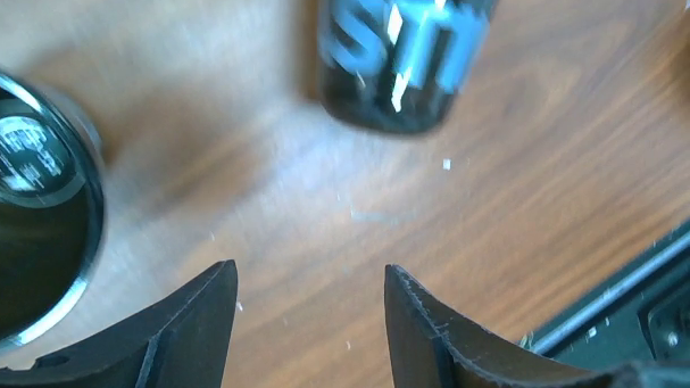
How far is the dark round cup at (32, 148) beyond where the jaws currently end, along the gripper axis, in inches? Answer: 2.7 inches
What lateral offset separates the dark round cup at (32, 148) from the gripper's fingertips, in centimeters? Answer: Left by 12.8 centimeters
